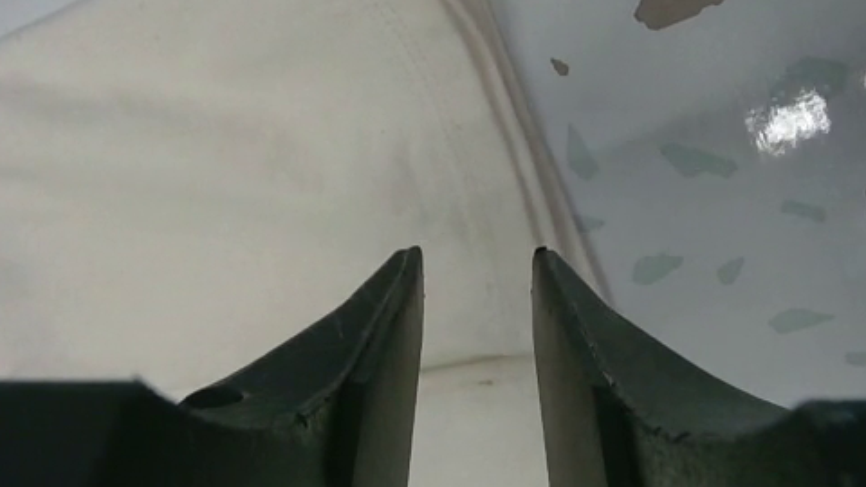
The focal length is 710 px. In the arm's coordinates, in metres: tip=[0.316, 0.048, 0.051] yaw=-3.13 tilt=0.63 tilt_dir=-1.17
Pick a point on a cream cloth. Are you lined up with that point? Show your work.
Cream cloth: at (139, 188)
Spot straight below the gripper: (521, 200)
Error right in the image ≈ -0.122 m
Error up in the image ≈ -0.007 m
Image right, in the arm's axes = (cos(yaw), sin(yaw)) = (cos(-3.13), sin(-3.13)) = (-1.000, -0.012)
Image up, in the arm's axes = (-sin(yaw), cos(yaw)) = (0.012, -1.000)
Move = error right × image right + error up × image up = -0.122 × (-1.000, -0.012) + (-0.007) × (0.012, -1.000) = (0.122, 0.008) m
New position = tip + move = (0.316, 0.048) + (0.122, 0.008) = (0.438, 0.056) m
Length of the move = √(0.122² + 0.008²) = 0.122 m
Lined up (within 0.02 m)? 0.122 ≥ 0.02, so no
